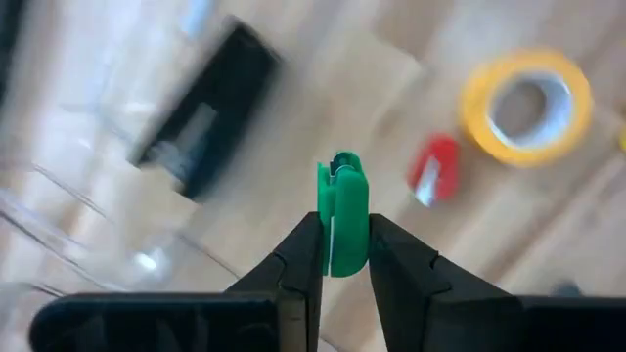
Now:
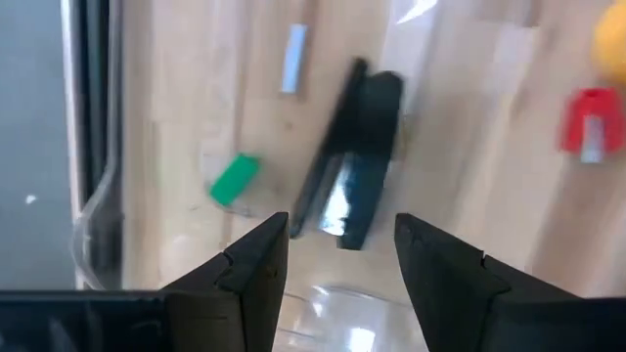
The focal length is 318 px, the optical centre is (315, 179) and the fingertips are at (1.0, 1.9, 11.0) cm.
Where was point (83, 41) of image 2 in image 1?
out of view
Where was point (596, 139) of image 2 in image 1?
[432, 182]
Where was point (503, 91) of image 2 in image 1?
[377, 103]
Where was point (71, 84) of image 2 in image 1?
out of view
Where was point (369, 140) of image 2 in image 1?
[230, 100]
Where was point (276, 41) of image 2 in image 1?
out of view
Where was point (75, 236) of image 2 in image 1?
out of view
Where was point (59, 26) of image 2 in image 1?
out of view
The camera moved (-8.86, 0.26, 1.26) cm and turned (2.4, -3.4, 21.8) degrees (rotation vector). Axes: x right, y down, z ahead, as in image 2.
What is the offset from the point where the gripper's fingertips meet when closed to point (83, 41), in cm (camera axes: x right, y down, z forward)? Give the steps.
In image 1: out of view, so can't triangulate
Depth by eye ≈ 22.2 cm
Right of the camera ≈ -16.4 cm
Down from the camera ≈ -9.8 cm
From the fingertips = (right, down, depth) − fingertips = (-16.4, -9.8, 22.2) − (1.0, 1.9, 11.0) = (-17.4, -11.7, 11.2) cm
Between the fingers? no
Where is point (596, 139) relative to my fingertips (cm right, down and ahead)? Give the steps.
In image 1: (432, 182)
Lens distortion: small
Corrected for the turn = (432, 182) rotated by (-2.4, 3.4, -21.8) degrees = (448, 147)
Disparity in x = 448 − 596 = -148 px
Pixels from centre = 448 − 315 = 133 px
Depth = (focal length × move right − pixels from centre × move ahead) ÷ disparity = (318 × (-8.86) − 133 × 1.26) ÷ (-148) = (-2817.48 − 167.58) ÷ (-148) = -2985.06 ÷ (-148) = 20.2 cm
Right of the camera ≈ 18.1 cm
Down from the camera ≈ -2.6 cm
From the fingertips = (right, down, depth) − fingertips = (18.1, -2.6, 20.2) − (1.0, 1.9, 11.0) = (17.1, -4.5, 9.2) cm
Between the fingers? no
